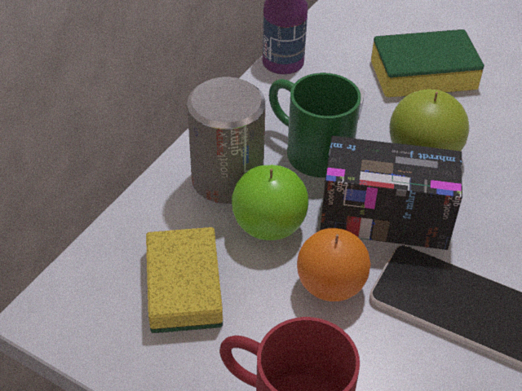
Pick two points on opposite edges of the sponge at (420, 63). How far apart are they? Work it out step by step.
True span ≈ 12.1 cm
Opposite edges: (373, 67), (480, 58)
Apparent span = √((480 - 373)² + (67 - 58)²) = 107 px
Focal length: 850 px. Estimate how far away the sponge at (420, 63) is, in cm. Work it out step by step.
Distance from the camera = focal length × true span / apparent span = 850 × 12.1 / 107 = 96.1 cm
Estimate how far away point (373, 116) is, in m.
0.958
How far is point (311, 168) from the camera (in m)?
0.882
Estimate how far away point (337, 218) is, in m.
0.816
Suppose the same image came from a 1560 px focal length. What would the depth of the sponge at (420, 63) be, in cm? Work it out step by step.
Distance from the camera = focal length × true span / apparent span = 1560 × 12.1 / 107 = 176.4 cm
